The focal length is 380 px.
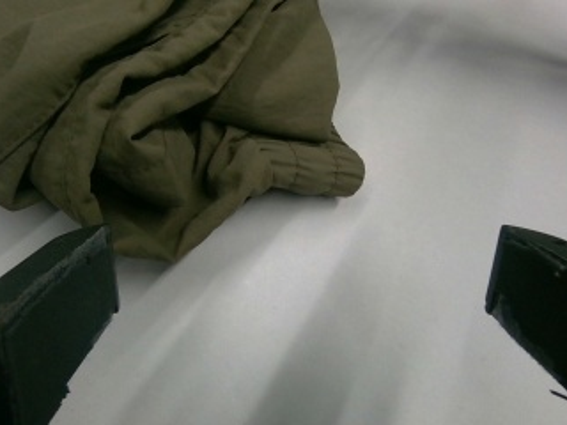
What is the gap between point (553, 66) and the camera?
299 millimetres

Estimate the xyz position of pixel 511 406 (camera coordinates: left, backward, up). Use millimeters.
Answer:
(-80, -137, -68)

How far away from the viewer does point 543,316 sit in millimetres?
76

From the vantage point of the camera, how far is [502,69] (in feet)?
0.92

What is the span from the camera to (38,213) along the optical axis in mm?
139

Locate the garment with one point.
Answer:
(149,114)

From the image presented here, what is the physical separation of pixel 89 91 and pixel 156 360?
0.08 m

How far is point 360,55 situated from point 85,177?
205mm

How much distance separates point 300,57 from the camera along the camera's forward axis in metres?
0.15

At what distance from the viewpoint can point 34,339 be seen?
5.5 cm

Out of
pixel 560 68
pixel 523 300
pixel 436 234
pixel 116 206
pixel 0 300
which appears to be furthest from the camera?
pixel 560 68

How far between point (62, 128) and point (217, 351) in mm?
82

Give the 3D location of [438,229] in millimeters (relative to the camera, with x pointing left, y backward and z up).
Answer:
(-70, -178, -8)

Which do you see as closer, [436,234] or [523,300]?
[523,300]

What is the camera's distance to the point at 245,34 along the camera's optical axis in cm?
12.9

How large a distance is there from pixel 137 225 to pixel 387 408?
4.02 inches

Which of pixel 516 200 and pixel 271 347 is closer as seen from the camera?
pixel 271 347

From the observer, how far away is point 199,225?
0.13m
